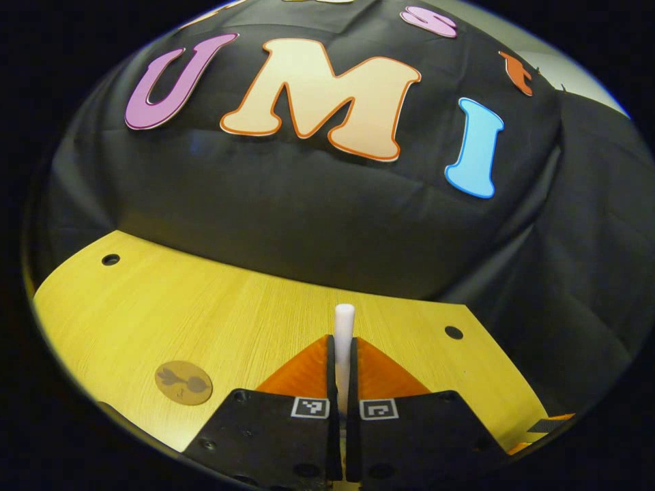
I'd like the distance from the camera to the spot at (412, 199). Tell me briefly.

From where the picture was taken, the spot at (412, 199) is about 43.6 centimeters away.

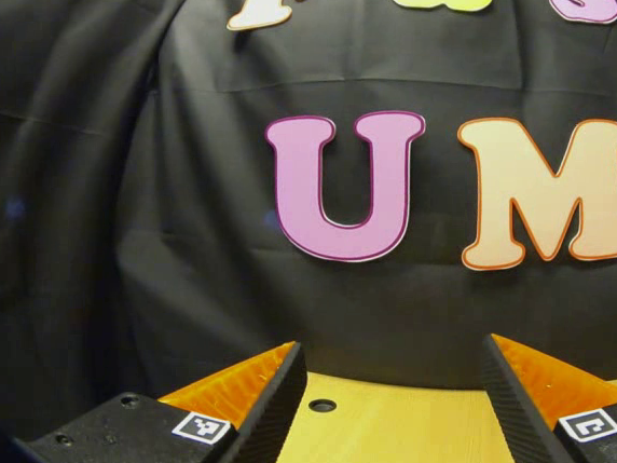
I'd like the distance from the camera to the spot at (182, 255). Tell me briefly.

From where the picture was taken, the spot at (182, 255) is about 74.3 centimeters away.

